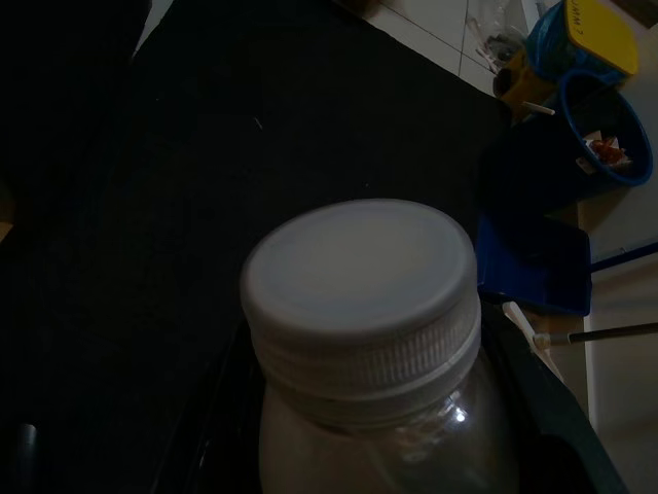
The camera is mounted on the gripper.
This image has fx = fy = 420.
Operator: Looking at this photo, what's the depth of the surface at [206, 80]? No need to be exact. Say it as you would aloud.
Robot: six hundred thirty millimetres
Operator: How distant is the surface at [112, 442] from the surface at [101, 278]? No need to be exact. Say it as you would aloud.
Robot: one hundred eighty-three millimetres
Operator: Estimate how far from the lens the surface at [477, 85] is. No need to be exact. Say it as you would aloud.
Robot: eight hundred ninety-four millimetres
Operator: the surface at [101, 278] vs the surface at [378, 240], which is further away
Robot: the surface at [101, 278]
Operator: How far is the surface at [429, 248] from where the picture was taken? No need to be exact. Say it as you would aloud.
Robot: sixty-seven millimetres
Operator: Based on this photo, what's the distance between the surface at [429, 248] and the surface at [206, 80]? No need to be exact. Say it as you would aloud.
Robot: six hundred fifty millimetres
Operator: How far from the camera would you say the surface at [212, 59] is? No need to be exact. Say it as you would aloud.
Robot: six hundred forty-nine millimetres
